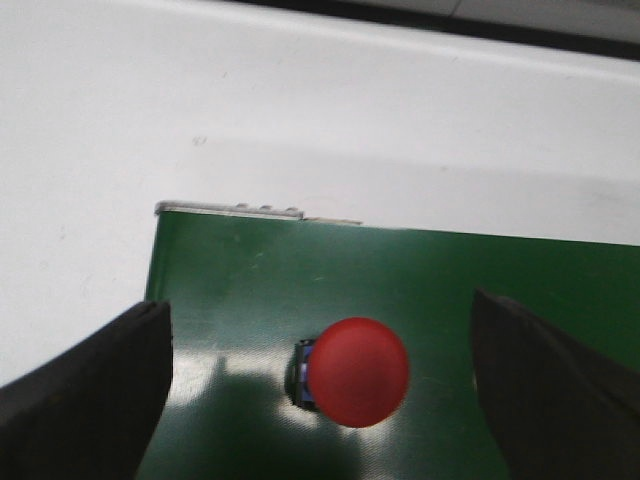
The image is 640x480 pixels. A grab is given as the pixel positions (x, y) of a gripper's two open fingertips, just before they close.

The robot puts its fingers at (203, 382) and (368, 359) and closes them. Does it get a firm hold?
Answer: No

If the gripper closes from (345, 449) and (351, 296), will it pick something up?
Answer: Yes

